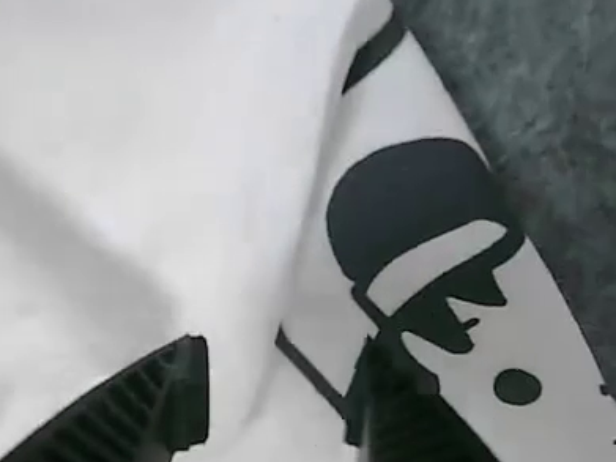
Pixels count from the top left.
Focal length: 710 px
the surface at [204, 87] further than 4 inches from cam
Answer yes or no.
Yes.
Work out how far the surface at [167, 93] is from the camera's viewpoint. Round it.
6 inches.
Give me the direct distance from the surface at [204, 87] to the surface at [561, 40]. Round it.
3 inches.
Between the surface at [186, 300] and the surface at [77, 420], how far is it? Round it.
2 inches.
Length of the straight line joining the surface at [167, 93] and the surface at [21, 240]? Round it.
2 inches.
Need the farther of the surface at [186, 300] and the surface at [77, 420] from the camera.
The surface at [186, 300].
Does the surface at [561, 40] sit beyond the 3.6 inches mark from the camera? Answer yes or no.
Yes.
